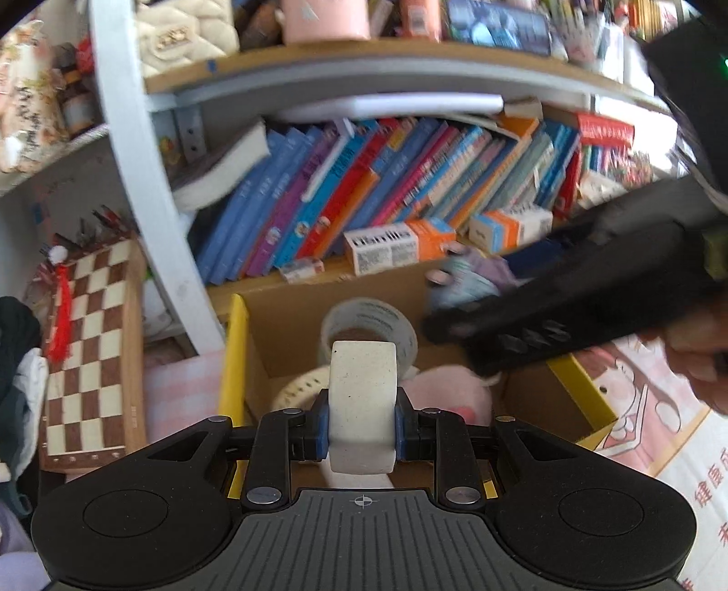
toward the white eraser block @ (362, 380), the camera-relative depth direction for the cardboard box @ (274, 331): closer
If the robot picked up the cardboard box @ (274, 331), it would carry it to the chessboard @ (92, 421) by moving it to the left in the frame.
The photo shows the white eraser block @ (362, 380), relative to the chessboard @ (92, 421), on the right.
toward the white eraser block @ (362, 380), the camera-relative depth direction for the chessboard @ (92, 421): closer
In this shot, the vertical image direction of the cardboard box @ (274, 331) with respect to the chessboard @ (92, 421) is up.
